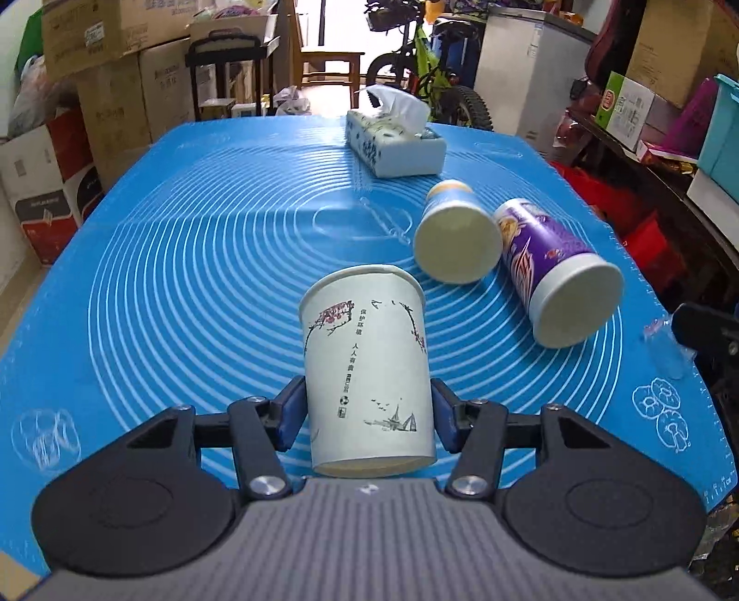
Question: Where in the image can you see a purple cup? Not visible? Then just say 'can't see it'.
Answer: (554,273)

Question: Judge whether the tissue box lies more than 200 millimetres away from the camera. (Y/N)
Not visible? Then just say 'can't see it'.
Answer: Y.

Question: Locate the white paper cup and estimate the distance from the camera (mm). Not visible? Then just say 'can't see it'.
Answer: (365,365), 127 millimetres

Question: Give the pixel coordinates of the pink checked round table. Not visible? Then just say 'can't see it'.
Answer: can't see it

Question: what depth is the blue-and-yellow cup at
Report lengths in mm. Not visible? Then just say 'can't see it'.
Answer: Approximately 254 millimetres.

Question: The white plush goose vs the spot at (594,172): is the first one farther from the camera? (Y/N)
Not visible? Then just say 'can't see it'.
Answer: can't see it

